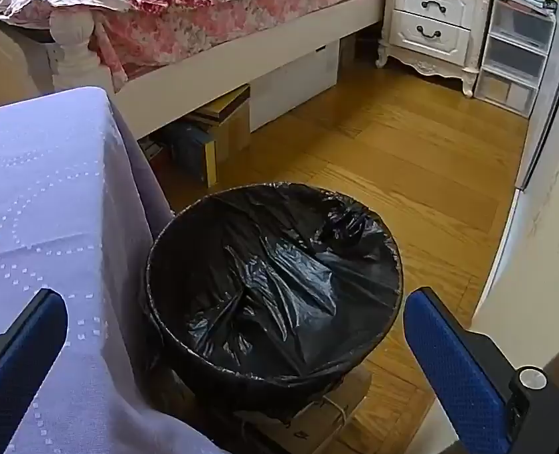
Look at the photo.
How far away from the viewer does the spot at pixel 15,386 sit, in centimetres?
Close to 7.5 cm.
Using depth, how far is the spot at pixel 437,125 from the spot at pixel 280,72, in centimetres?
They're about 69.5 cm apart.
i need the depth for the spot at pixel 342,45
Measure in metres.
The spot at pixel 342,45 sits about 1.812 m away.
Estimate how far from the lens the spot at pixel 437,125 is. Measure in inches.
62.1 in or so.
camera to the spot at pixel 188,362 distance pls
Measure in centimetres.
The spot at pixel 188,362 sits about 34.7 cm away.
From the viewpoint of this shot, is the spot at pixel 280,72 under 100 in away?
yes
